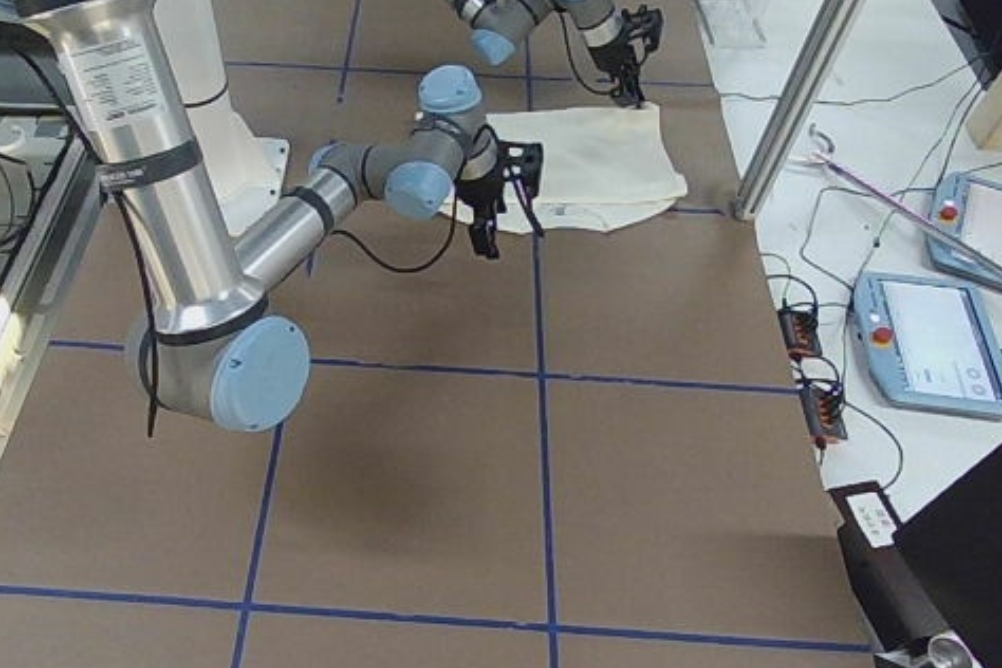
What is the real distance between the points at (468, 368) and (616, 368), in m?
0.24
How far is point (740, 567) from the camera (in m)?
1.06
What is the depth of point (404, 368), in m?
1.25
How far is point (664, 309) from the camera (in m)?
1.31
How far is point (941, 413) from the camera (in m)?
1.31
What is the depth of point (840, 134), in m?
1.77
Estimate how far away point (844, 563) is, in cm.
107.0
